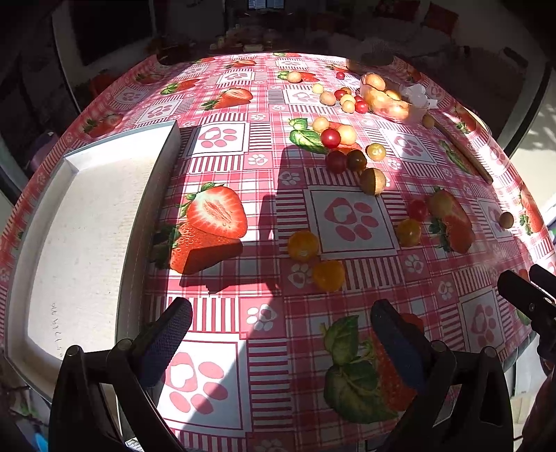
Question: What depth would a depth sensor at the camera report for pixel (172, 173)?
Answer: 0.192 metres, roughly.

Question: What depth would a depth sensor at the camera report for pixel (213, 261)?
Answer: 0.148 metres, roughly.

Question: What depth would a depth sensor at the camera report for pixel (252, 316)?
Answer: 0.130 metres, roughly.

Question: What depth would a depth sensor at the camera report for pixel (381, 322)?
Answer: 0.090 metres, roughly.

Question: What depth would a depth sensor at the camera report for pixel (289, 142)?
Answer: 0.218 metres, roughly.

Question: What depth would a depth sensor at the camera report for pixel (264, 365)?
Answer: 0.114 metres, roughly.

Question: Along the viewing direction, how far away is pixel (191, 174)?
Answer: 0.189 metres.

